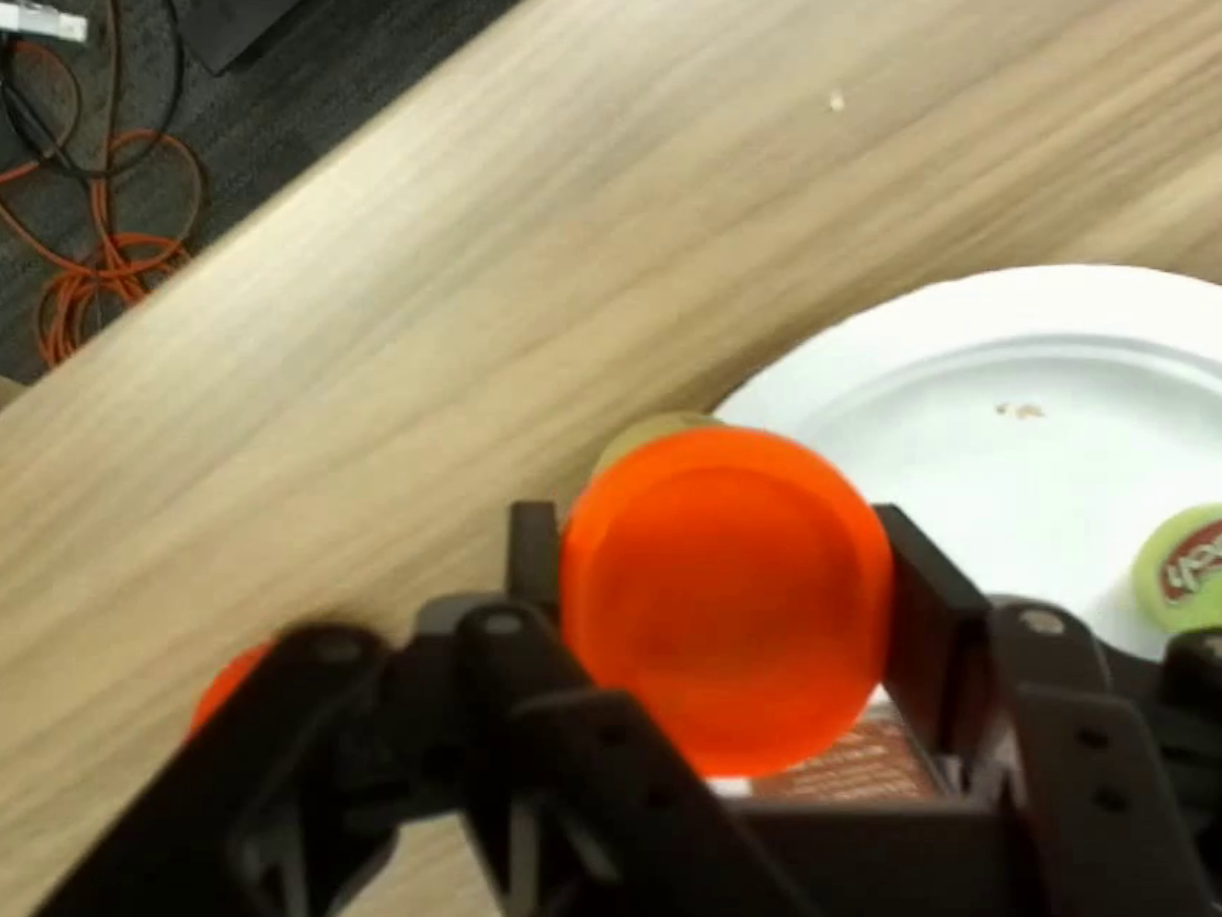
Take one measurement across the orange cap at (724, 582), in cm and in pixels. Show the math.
True span ≈ 5.0 cm
Opposite edges: (602, 473), (862, 705)
Span in the image = √((862 − 602)² + (705 − 473)²) = 348 px
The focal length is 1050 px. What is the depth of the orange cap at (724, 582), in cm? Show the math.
Distance = focal length × true span ÷ span in the image = 1050 × 5.0 ÷ 348 = 15.1 cm
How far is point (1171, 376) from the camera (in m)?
0.242
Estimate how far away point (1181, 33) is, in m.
0.233
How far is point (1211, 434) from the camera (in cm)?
25.4
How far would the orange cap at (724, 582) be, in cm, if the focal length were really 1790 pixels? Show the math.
Distance = focal length × true span ÷ span in the image = 1790 × 5.0 ÷ 348 = 25.7 cm
